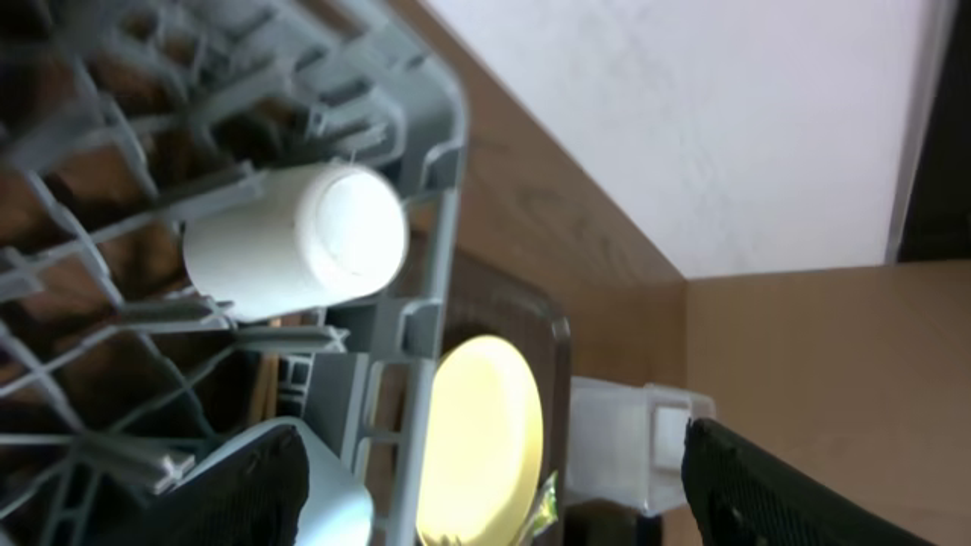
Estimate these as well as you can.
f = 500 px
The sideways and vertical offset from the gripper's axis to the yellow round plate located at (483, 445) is 0.5 centimeters to the left and 25.6 centimeters down.
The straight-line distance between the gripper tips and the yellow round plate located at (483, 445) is 36.1 centimeters.
